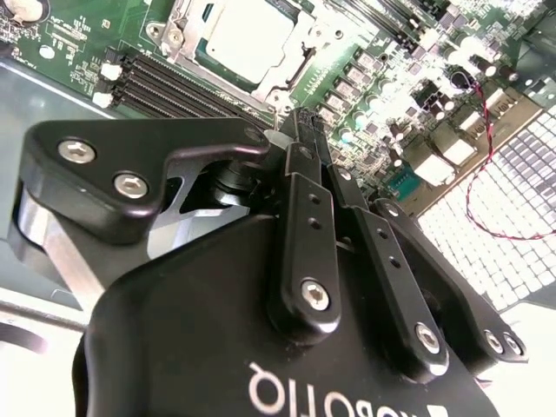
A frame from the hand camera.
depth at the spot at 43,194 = 7.1cm.
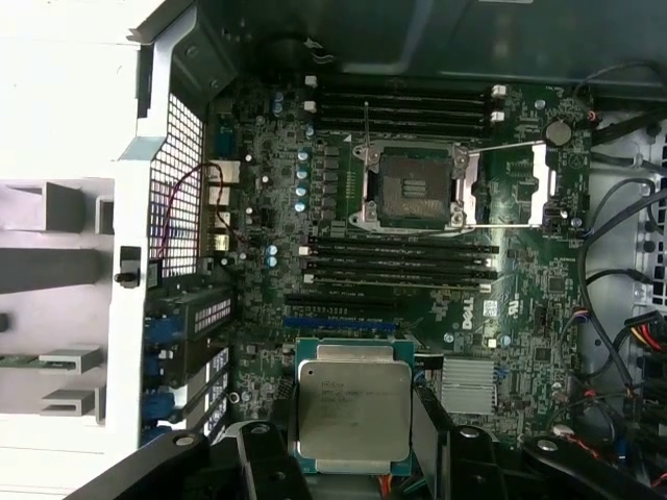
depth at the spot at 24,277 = 27.4cm.
